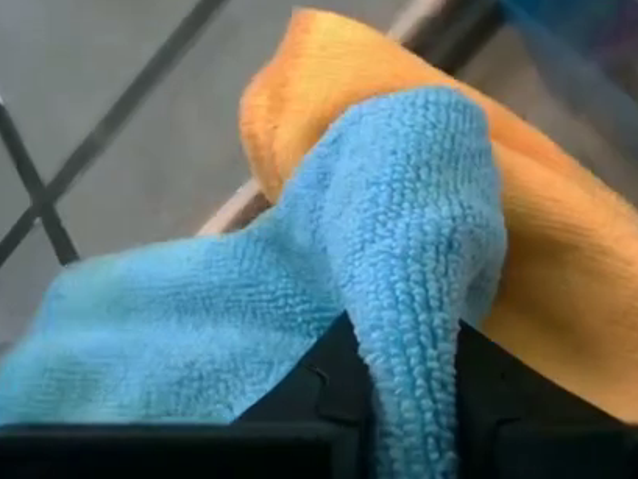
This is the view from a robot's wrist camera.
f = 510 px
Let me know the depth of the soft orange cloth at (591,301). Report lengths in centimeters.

10.4

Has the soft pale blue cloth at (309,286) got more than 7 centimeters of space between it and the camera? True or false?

True.

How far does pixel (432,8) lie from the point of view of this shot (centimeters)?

20.3

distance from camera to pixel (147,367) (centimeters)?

13.2

